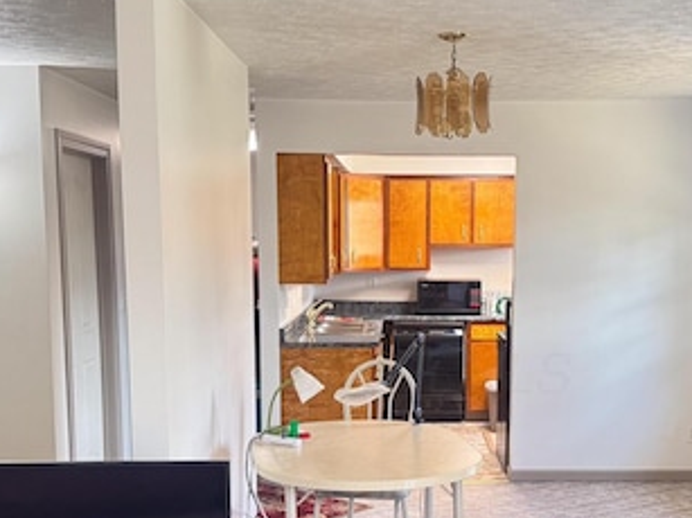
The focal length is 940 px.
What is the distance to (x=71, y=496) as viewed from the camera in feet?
8.56

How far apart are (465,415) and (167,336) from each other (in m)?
4.95

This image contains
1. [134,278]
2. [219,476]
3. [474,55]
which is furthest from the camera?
[474,55]

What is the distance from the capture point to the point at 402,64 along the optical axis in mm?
4576

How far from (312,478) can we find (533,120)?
321 cm

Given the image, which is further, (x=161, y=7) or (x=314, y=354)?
(x=314, y=354)

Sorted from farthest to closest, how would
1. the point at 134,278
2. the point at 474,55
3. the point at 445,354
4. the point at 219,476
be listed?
the point at 445,354 → the point at 474,55 → the point at 134,278 → the point at 219,476

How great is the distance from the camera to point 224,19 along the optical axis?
3727 mm

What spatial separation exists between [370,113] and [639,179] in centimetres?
165

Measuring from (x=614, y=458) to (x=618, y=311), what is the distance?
919mm

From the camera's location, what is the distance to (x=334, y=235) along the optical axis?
6488mm

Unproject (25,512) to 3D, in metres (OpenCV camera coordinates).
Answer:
(-0.88, 0.70, 2.62)

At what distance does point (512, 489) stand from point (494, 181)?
10.6 ft

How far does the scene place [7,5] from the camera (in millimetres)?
3578

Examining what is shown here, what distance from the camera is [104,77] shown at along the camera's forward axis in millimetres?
5169

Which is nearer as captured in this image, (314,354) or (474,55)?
(474,55)

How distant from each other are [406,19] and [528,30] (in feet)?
1.66

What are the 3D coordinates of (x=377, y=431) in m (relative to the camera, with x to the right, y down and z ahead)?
(0.13, 0.73, 3.92)

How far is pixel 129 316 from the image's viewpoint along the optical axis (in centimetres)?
308

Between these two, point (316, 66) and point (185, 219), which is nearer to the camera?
point (185, 219)

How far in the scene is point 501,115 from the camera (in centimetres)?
569

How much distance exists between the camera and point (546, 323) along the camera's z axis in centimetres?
571

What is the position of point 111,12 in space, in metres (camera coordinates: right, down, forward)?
(-0.84, -0.88, 3.66)
